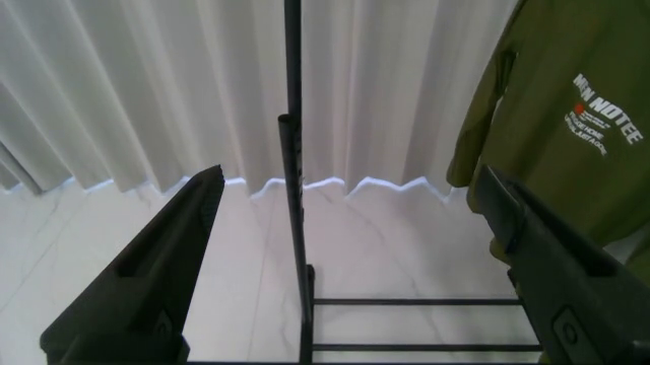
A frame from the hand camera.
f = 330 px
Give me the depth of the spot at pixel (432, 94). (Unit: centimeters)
approx. 114.7 centimeters
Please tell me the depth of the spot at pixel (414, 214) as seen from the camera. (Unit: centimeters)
approx. 135.2 centimeters
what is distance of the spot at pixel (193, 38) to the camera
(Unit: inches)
approx. 40.2 inches
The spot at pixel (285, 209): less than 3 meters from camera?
yep
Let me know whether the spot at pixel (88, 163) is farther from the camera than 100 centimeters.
yep
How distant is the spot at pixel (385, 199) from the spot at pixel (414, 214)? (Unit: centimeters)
approx. 14.1 centimeters
